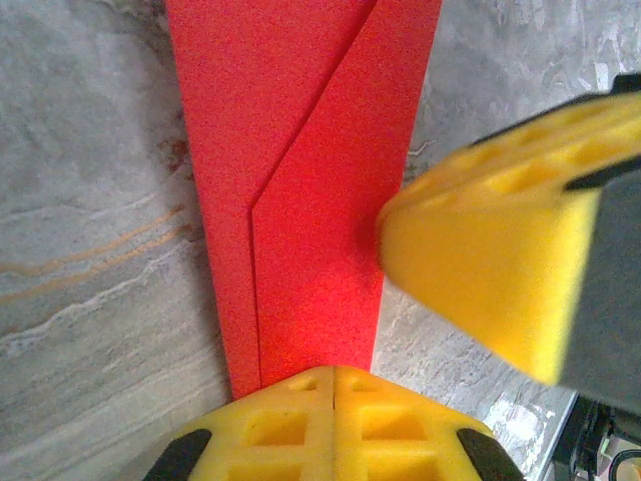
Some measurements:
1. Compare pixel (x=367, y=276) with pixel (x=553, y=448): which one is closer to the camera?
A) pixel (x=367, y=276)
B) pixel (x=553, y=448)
A
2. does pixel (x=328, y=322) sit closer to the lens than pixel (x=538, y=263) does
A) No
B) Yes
A
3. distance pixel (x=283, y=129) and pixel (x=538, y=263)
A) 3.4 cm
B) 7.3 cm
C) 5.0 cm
C
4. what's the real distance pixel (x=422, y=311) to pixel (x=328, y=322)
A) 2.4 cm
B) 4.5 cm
B
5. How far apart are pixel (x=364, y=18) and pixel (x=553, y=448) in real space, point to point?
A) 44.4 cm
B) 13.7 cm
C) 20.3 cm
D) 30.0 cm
D
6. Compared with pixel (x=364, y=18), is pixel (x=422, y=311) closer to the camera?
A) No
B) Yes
A
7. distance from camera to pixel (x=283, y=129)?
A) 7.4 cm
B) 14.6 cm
A
